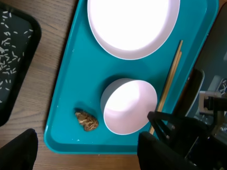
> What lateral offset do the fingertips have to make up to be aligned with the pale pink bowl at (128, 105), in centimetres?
right 9.1 centimetres
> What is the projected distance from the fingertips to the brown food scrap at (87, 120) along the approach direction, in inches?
around 7.7 inches
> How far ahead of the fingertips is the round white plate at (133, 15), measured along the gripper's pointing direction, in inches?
around 10.6 inches
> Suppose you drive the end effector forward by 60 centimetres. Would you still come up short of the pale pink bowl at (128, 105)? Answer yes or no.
no
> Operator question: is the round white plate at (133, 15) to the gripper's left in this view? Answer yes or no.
no
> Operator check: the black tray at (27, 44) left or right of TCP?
left
